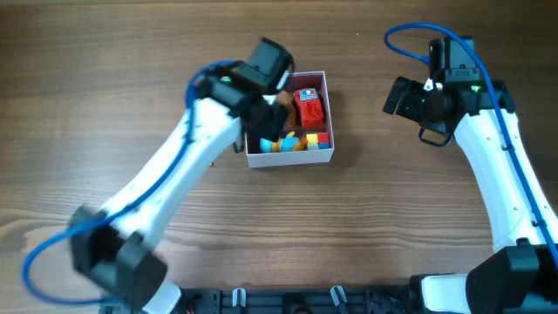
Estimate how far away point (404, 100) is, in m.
0.70
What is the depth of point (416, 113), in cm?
69.9
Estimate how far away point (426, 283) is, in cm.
66.5
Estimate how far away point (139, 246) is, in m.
0.40
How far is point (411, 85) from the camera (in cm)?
69.8
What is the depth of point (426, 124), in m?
0.70
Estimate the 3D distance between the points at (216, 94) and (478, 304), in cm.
39.7
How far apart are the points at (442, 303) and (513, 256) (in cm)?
25.4
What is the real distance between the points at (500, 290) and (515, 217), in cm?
7.8
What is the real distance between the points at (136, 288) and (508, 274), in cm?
38.2
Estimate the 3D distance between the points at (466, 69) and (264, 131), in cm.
32.2
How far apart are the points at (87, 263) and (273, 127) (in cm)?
35.2
